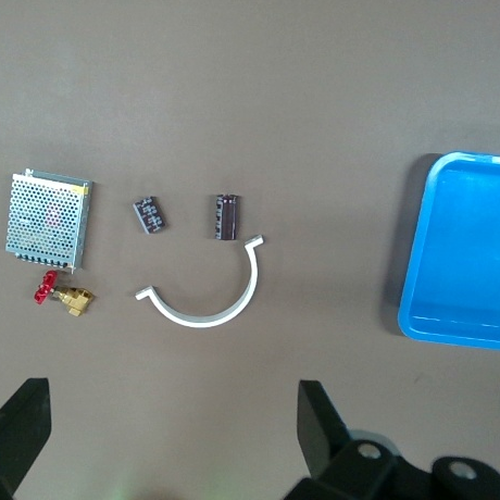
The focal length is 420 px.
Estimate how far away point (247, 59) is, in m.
0.562
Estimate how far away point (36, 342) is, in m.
0.652
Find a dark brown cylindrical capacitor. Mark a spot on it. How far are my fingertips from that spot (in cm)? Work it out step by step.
Where the fingertips would meet: pixel (173, 403), depth ≈ 16.4 cm
Dark brown cylindrical capacitor: pixel (226, 201), depth ≈ 57.6 cm
Ahead = object depth − fingertip depth = 57.6 − 16.4 = 41.2 cm
Right of the fingertips ≈ 4.6 cm
Down from the fingertips ≈ -12.0 cm
Straight-line distance = √(ahead² + right² + down²) = √(41.2² + 4.6² + (-12.0)²) = 43.2 cm
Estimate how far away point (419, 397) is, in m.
0.644
